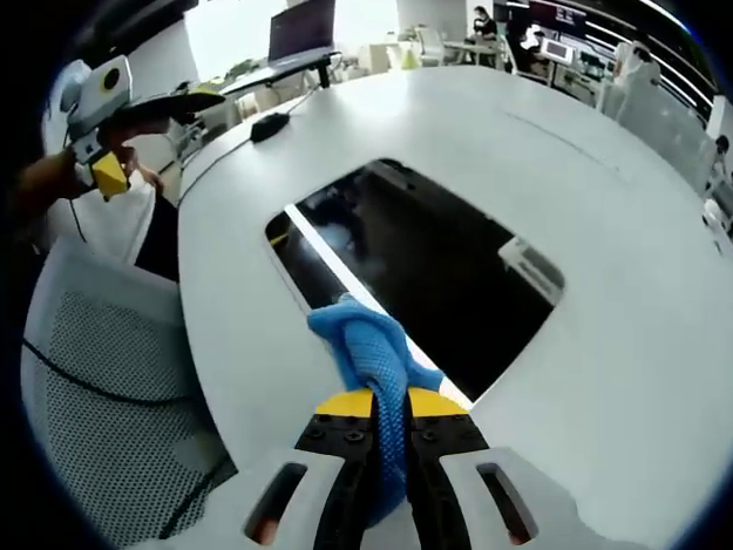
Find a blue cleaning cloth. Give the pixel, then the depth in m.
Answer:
(367, 350), 0.113 m

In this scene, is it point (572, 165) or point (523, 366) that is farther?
point (572, 165)

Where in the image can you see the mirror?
(441,267)

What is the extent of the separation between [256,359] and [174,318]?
0.414ft

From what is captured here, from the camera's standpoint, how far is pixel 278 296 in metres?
0.183

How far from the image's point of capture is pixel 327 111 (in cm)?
41.6

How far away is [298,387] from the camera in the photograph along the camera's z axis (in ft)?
0.465

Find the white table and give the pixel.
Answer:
(623, 226)

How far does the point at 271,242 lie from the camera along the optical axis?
0.696 feet

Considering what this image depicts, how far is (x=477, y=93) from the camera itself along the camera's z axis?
42.3 cm

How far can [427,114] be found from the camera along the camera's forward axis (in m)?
0.344

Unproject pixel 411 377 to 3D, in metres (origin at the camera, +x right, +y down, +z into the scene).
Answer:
(0.022, 0.051, 0.115)

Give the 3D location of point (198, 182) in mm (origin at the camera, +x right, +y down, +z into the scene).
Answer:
(-305, -168, 351)

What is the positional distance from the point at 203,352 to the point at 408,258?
182 millimetres

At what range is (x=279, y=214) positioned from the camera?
0.765ft

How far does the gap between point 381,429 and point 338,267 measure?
121 millimetres

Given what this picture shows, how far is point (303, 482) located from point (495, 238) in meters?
0.194

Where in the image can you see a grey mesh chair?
[101, 367]

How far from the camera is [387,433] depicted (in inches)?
3.31

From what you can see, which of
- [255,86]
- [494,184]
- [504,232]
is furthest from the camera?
[255,86]
